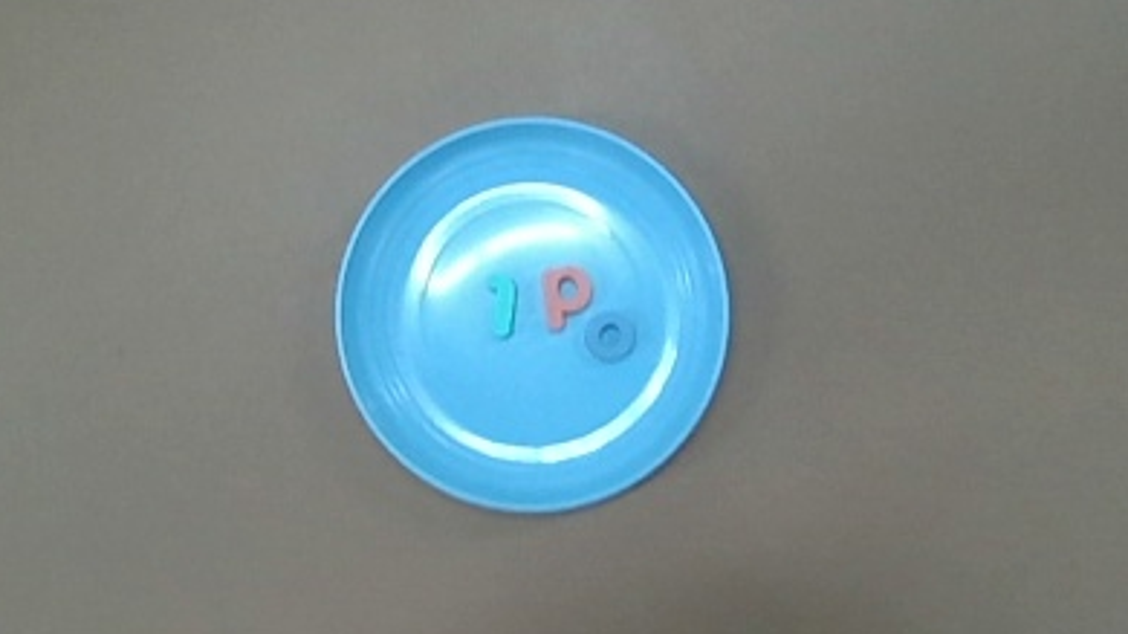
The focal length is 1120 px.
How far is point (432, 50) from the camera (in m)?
0.59
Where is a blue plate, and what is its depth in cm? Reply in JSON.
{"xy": [530, 296], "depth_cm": 58.0}
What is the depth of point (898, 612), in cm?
58.0
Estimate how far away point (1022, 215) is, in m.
0.58
